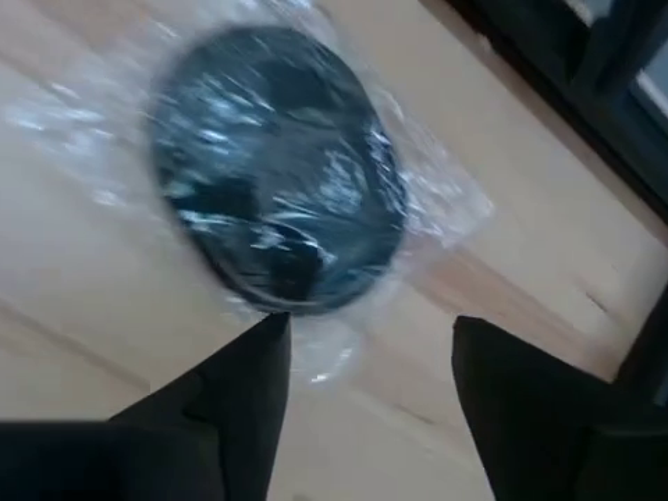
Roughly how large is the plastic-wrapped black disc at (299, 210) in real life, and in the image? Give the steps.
Actual size ≈ 9.9 cm
Edge pixels: (209, 39), (348, 303)
Apparent size = sqrt((348 - 209)^2 + (303 - 39)^2) = 298 px
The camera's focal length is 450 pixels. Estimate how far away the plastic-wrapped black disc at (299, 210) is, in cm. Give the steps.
Depth = focal length * actual size / apparent size = 450 * 9.9 / 298 = 14.9 cm
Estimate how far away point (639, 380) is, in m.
0.201
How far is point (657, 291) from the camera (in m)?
0.211
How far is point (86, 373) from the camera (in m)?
0.143
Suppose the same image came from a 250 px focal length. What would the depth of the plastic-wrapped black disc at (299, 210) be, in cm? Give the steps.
Depth = focal length * actual size / apparent size = 250 * 9.9 / 298 = 8.3 cm
